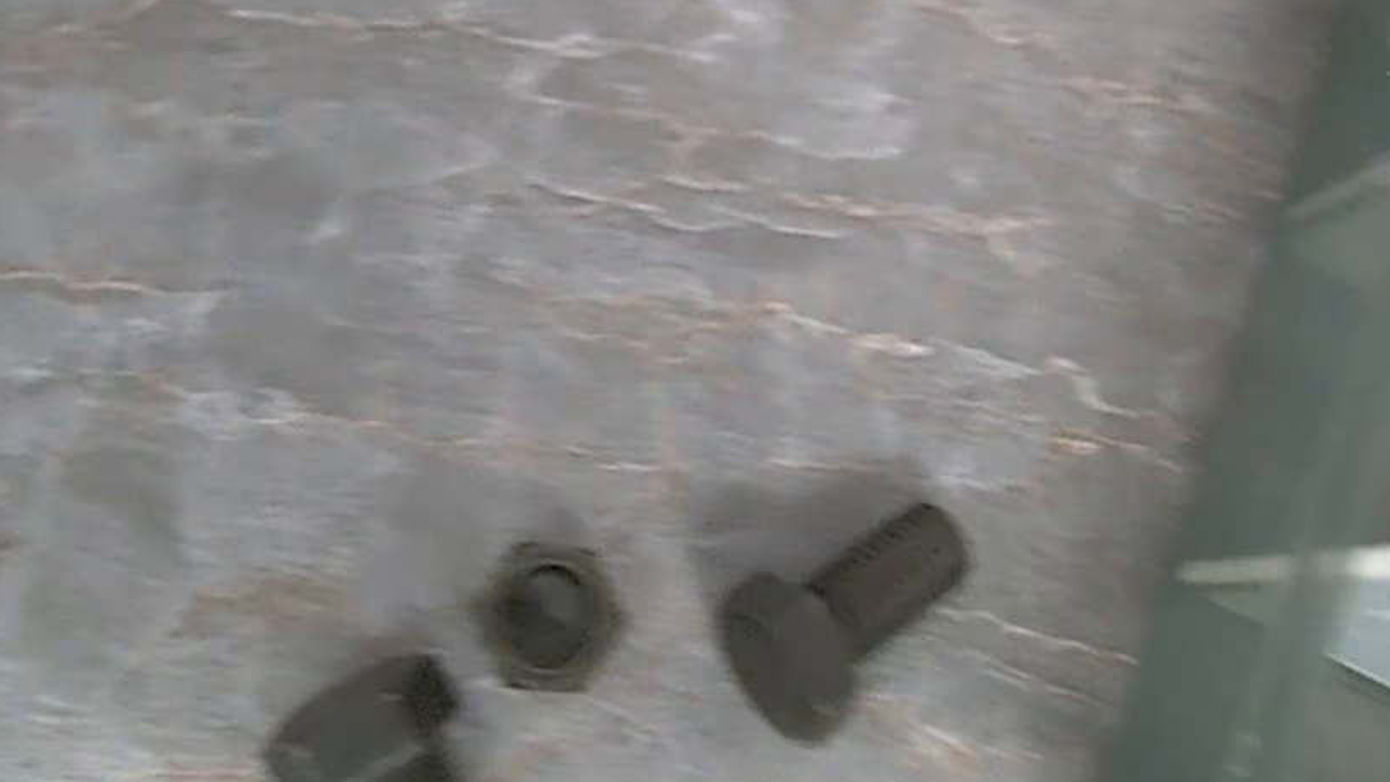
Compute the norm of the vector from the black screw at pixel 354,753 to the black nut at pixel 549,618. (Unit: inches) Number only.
1.4
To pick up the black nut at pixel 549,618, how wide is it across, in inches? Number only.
0.8
